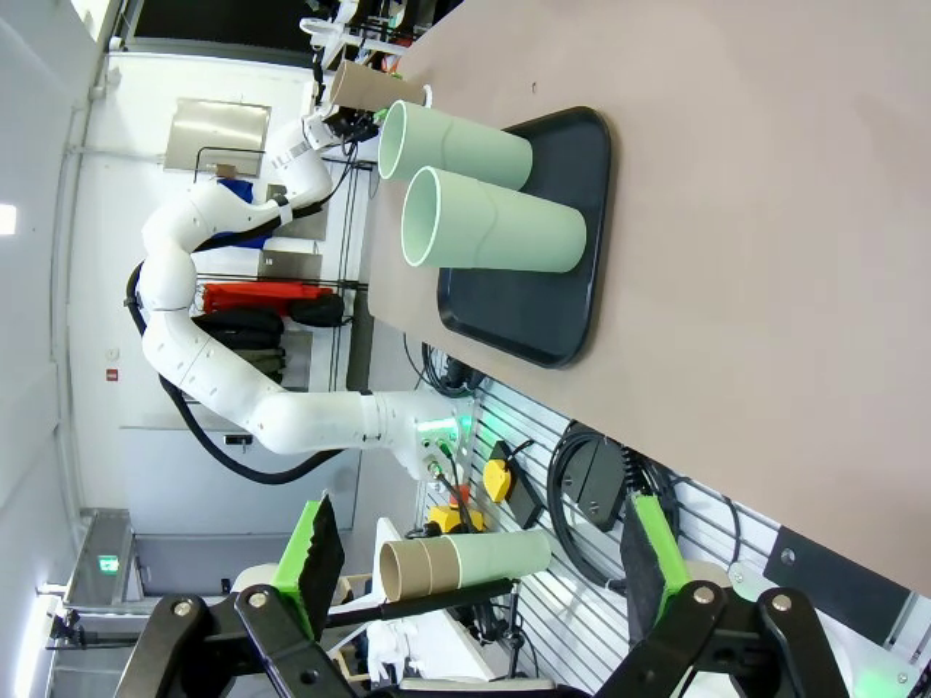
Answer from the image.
Prompt: real length of the mint cups at (488, 218), in cm? Use a full sentence.
Response: A ruler laid along the mint cups at (488, 218) would read about 17.5 cm.

Prompt: Give me the width of the mint cups at (488, 218), please. Use cm. Use a full sentence.
Response: Measured across, the mint cups at (488, 218) comes to 7.5 cm.

Prompt: What is the depth value of the mint cups at (488, 218), in cm? Use a full sentence.
Response: The distance from the camera to the mint cups at (488, 218) comes out to 42.7 cm.

